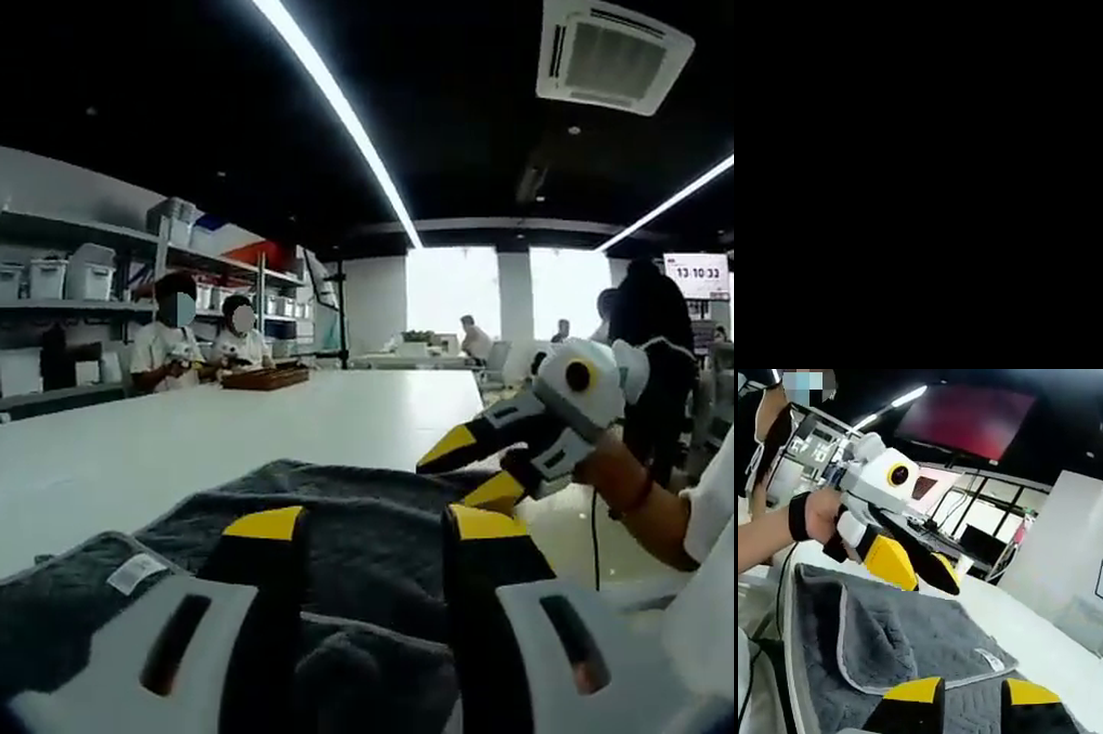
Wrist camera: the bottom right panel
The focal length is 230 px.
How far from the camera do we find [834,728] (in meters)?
0.113

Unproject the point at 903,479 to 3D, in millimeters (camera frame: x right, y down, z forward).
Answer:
(-21, -79, 246)

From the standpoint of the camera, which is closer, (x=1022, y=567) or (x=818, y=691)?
(x=818, y=691)

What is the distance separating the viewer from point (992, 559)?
11.623 feet

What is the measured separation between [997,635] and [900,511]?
0.358m

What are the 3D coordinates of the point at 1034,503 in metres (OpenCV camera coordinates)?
(1.998, -0.907, 3.685)

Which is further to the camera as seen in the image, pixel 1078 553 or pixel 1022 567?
pixel 1022 567

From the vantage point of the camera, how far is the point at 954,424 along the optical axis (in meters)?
0.808

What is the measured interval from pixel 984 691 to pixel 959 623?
7.07 inches

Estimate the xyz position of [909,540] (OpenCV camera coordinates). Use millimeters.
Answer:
(-11, -11, 235)

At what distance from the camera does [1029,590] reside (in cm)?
266.1

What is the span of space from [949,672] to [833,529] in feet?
0.721

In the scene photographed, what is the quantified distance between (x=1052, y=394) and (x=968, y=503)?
3.318 m

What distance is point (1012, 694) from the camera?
3.09 inches

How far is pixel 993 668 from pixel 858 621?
0.203 metres

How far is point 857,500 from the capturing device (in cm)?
22.5

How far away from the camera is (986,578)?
2962 mm

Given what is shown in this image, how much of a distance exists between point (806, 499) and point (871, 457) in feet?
0.323

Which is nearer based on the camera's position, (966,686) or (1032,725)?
(1032,725)

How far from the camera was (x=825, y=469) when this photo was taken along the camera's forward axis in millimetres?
6174

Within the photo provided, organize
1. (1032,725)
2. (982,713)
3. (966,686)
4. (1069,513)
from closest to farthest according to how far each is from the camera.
(1032,725)
(982,713)
(966,686)
(1069,513)

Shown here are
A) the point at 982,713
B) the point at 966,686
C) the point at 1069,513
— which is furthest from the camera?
the point at 1069,513

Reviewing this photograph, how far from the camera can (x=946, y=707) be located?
18.2 centimetres
